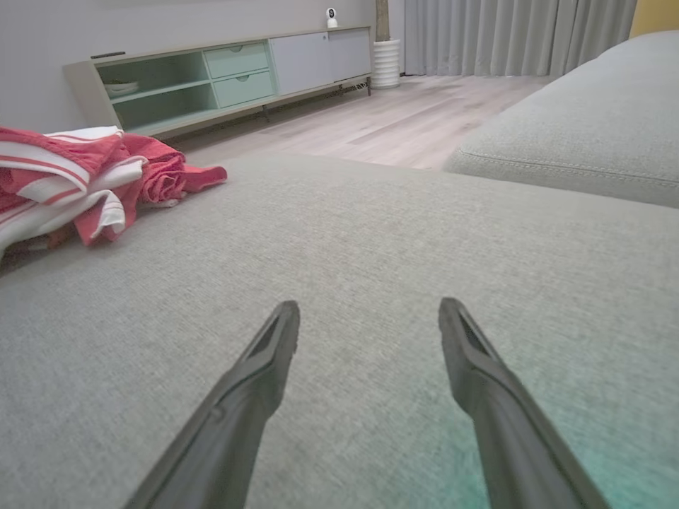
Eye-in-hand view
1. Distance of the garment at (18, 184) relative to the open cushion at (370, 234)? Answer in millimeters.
232 millimetres.
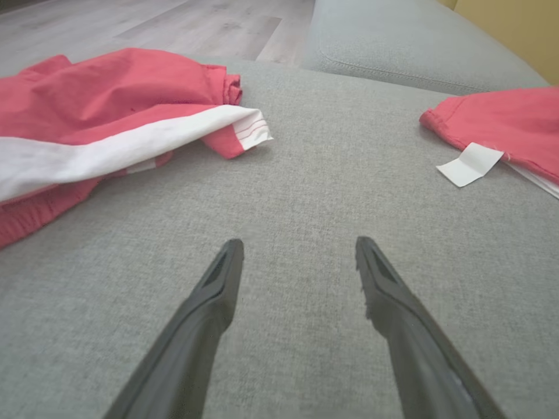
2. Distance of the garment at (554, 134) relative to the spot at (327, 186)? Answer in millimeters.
250 millimetres.
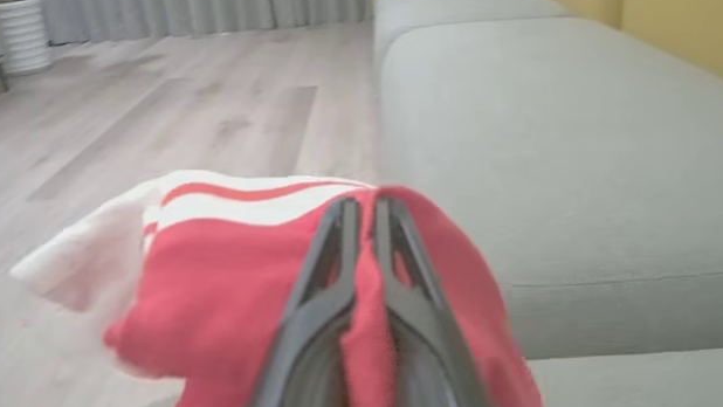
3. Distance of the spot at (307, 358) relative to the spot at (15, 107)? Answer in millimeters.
2770 millimetres.
